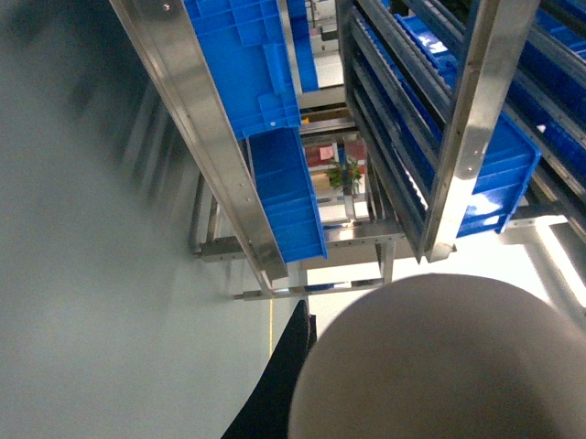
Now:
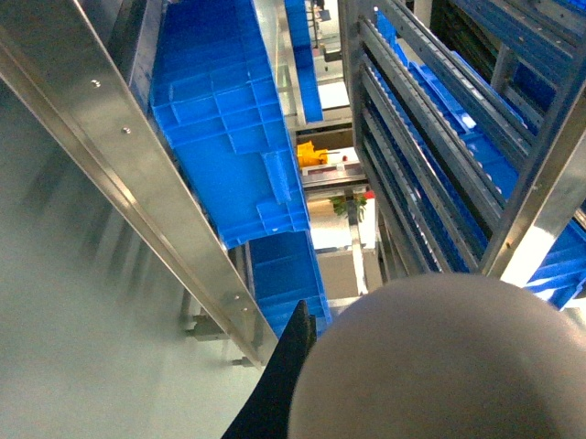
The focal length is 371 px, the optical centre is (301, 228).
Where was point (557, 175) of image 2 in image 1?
[483, 57]
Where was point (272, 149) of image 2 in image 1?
[271, 42]
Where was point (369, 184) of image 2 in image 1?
[358, 131]
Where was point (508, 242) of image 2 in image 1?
[456, 128]
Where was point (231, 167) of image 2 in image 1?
[239, 59]
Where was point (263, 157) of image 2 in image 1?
[264, 49]
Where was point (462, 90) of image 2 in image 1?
[425, 11]
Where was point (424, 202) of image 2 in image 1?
[402, 132]
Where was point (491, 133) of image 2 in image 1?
[445, 44]
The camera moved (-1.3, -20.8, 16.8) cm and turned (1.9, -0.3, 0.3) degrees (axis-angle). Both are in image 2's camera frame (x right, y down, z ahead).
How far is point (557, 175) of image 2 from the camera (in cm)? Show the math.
Same point in image 1: (483, 57)
Lens distortion: small
Without the rotation = (483, 57) rotated by (-1.9, 0.3, -0.3) degrees = (482, 70)
Disparity in y = 70 − 175 = -105 px
Pixels from centre = 70 − 228 = -158 px
Depth = (focal length × move down − pixels from centre × move ahead) ÷ disparity = (371 × (-20.8) − (-158) × 16.8) ÷ (-105) = (-7716.8 − (-2654.4)) ÷ (-105) = -5062.4 ÷ (-105) = 48.2 cm
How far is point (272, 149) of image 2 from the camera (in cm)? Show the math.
Same point in image 1: (271, 42)
Lens distortion: small
Without the rotation = (271, 42) rotated by (-1.9, 0.3, -0.3) degrees = (272, 57)
Disparity in y = 57 − 149 = -92 px
Pixels from centre = 57 − 228 = -171 px
Depth = (focal length × move down − pixels from centre × move ahead) ÷ disparity = (371 × (-20.8) − (-171) × 16.8) ÷ (-92) = (-7716.8 − (-2872.8)) ÷ (-92) = -4844 ÷ (-92) = 52.7 cm
